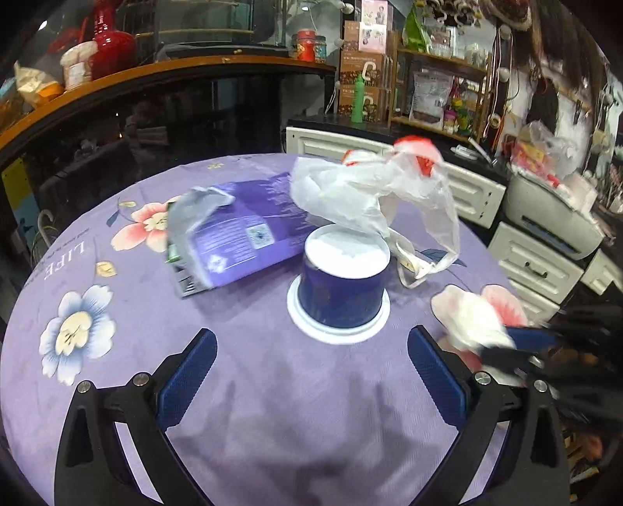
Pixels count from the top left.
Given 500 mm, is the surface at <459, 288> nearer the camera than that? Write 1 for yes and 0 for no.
1
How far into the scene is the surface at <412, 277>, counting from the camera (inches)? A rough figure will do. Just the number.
8
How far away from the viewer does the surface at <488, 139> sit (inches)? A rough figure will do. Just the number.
26
